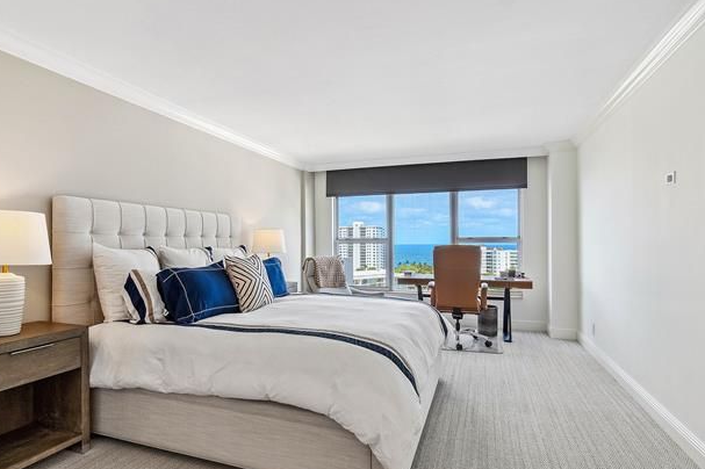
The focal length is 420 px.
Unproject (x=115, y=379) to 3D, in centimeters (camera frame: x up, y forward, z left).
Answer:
(-81, 222, 132)

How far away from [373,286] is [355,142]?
241 cm

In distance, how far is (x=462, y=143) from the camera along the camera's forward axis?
5161mm

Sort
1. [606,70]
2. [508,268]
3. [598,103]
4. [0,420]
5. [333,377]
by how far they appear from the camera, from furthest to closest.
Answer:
[508,268]
[598,103]
[606,70]
[0,420]
[333,377]

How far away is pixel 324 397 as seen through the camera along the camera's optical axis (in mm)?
1796

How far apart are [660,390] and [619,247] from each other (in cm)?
123

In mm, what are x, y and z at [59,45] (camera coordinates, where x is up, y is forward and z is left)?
(1135, 2511, 1773)

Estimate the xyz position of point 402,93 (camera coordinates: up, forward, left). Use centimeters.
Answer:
(113, 345, -40)

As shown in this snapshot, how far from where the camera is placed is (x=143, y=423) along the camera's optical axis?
2214mm

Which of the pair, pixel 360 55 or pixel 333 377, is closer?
pixel 333 377

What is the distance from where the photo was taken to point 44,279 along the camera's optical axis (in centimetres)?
252

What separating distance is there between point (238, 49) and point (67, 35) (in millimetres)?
958

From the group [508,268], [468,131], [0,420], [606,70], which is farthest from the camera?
[508,268]

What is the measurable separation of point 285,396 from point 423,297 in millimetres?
4248

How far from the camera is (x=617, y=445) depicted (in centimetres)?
237

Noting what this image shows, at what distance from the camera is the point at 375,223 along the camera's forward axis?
6457 millimetres

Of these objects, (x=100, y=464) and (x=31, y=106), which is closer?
(x=100, y=464)

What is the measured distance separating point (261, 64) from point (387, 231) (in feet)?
12.7

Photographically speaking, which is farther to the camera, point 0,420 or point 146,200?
point 146,200

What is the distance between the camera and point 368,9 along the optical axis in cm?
222

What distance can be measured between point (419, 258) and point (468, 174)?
1.39 meters

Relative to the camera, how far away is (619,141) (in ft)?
11.7

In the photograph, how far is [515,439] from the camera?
2423 mm
